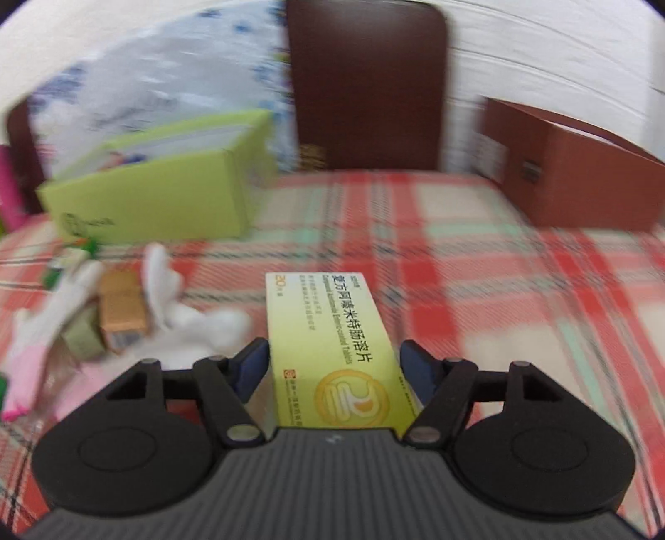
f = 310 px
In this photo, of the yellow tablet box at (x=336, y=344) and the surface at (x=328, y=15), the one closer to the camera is the yellow tablet box at (x=336, y=344).
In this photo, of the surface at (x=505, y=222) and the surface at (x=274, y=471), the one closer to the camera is the surface at (x=274, y=471).
